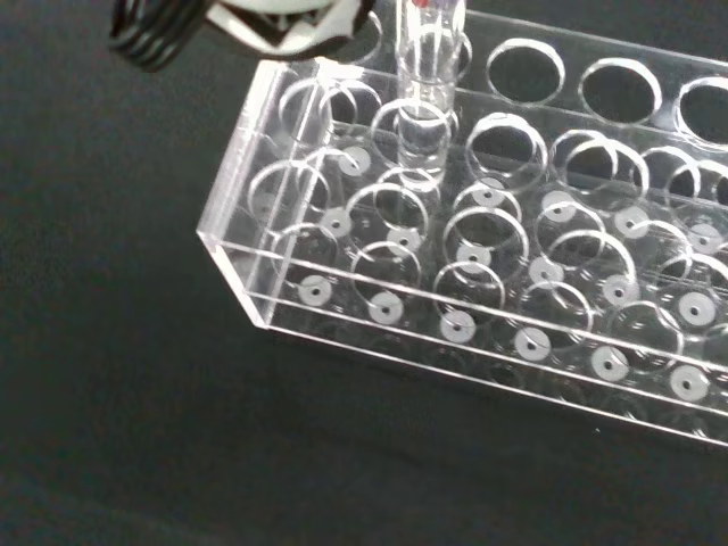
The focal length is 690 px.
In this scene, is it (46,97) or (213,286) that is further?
(46,97)

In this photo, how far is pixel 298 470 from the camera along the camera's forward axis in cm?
21.3

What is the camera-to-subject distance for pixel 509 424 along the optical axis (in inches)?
8.51

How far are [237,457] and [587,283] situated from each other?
0.409 ft

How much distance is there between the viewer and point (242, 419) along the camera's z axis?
21.8cm

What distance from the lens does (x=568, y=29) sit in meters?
0.267

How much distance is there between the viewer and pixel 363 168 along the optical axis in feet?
0.795

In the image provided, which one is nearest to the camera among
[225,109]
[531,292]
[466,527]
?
[466,527]

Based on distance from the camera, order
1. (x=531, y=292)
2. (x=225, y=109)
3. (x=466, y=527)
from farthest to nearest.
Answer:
(x=225, y=109) → (x=531, y=292) → (x=466, y=527)

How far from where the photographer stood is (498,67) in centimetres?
25.9

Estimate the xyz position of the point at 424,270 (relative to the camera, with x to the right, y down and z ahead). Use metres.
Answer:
(0.019, -0.001, 0.230)

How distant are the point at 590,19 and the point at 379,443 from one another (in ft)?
0.587

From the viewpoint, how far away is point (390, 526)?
0.678ft

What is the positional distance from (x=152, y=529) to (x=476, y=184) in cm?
15.0

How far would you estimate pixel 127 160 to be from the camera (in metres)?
0.251

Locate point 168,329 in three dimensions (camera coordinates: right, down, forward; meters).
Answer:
(-0.065, 0.018, 0.229)

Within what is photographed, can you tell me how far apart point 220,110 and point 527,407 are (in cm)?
15.1

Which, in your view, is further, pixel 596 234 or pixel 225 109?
pixel 225 109

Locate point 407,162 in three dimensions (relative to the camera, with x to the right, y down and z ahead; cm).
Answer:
(1.3, -3.7, 22.7)

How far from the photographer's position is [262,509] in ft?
0.685

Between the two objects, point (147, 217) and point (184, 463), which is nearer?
point (184, 463)

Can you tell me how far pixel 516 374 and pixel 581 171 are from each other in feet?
0.246

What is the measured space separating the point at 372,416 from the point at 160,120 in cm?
13.3
